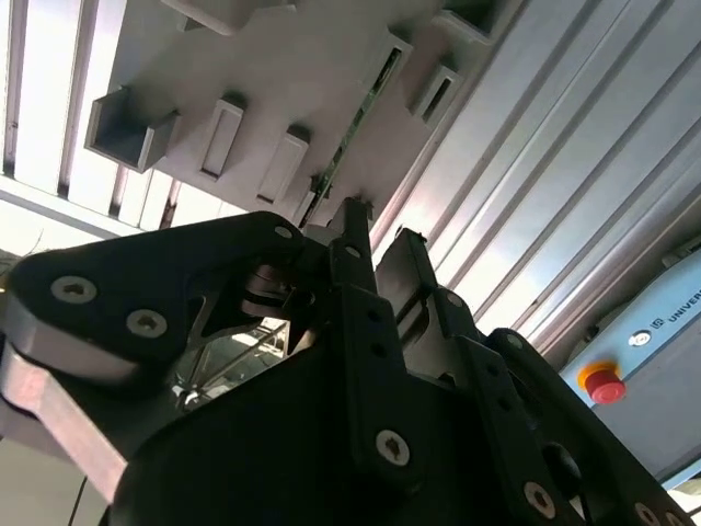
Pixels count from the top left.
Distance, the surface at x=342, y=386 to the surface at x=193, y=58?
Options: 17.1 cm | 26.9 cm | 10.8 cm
26.9 cm
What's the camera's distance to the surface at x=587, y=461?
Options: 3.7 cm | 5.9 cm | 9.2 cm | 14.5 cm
9.2 cm
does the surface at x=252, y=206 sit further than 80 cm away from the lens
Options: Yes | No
No
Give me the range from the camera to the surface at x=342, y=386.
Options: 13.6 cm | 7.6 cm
7.6 cm
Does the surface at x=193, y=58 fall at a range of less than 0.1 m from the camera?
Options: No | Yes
No
